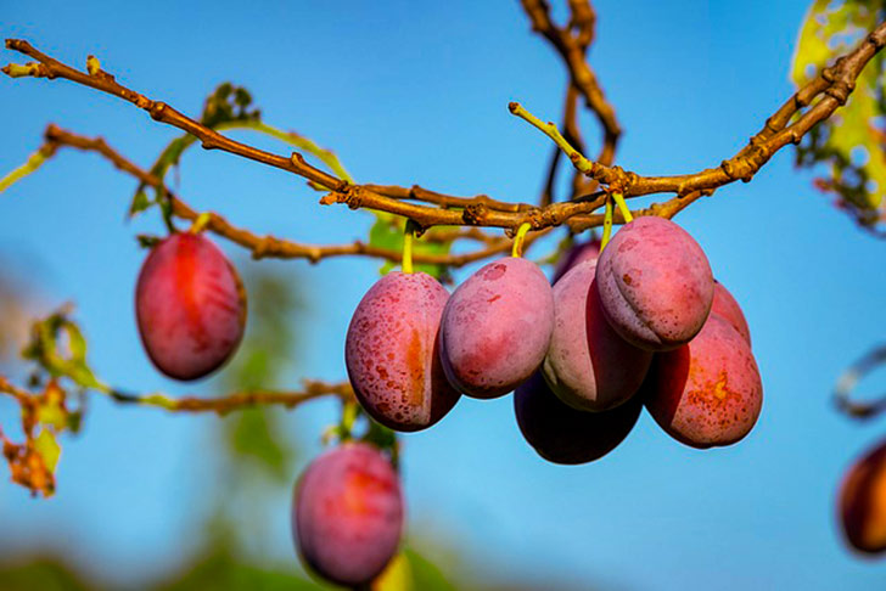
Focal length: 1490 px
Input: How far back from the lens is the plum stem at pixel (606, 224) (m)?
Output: roughly 0.403 m
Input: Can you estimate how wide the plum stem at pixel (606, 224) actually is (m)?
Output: roughly 0.002 m
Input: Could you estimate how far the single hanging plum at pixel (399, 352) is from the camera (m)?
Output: roughly 0.404 m
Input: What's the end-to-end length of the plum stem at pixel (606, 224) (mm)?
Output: roughly 15 mm
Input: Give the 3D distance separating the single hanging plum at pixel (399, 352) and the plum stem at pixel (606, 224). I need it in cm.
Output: roughly 6.6 cm
